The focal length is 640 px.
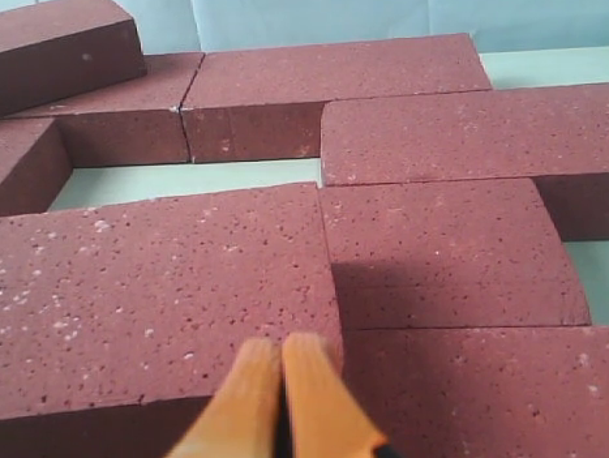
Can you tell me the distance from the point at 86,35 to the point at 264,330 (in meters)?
0.376

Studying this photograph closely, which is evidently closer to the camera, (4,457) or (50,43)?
(4,457)

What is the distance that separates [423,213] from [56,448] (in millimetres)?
223

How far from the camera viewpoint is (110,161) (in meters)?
0.527

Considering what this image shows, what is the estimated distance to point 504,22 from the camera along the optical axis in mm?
682

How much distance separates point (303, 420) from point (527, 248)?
0.269m

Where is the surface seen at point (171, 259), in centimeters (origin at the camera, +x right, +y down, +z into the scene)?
(-5.5, 1.2, 26.5)

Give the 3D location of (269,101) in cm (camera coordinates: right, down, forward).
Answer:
(-2.7, -9.9, 49.6)

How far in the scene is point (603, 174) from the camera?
38.1 cm

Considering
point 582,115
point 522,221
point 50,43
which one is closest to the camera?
point 522,221

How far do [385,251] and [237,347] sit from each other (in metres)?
0.136

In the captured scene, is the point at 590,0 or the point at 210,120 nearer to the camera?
the point at 210,120

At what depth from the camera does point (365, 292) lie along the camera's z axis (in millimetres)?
314

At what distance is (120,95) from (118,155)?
4.9 cm

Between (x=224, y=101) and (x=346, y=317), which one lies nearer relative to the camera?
(x=346, y=317)

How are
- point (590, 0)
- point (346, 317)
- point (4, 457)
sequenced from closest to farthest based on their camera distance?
point (4, 457), point (346, 317), point (590, 0)

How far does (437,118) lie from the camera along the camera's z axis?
1.481 ft

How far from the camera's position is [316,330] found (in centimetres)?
22.6

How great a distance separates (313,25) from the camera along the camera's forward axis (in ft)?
2.284

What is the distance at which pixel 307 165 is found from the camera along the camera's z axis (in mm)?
510

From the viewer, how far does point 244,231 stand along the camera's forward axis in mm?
276

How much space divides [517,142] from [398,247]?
0.432 ft

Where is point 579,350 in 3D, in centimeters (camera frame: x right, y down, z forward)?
(11.5, 5.1, 27.6)
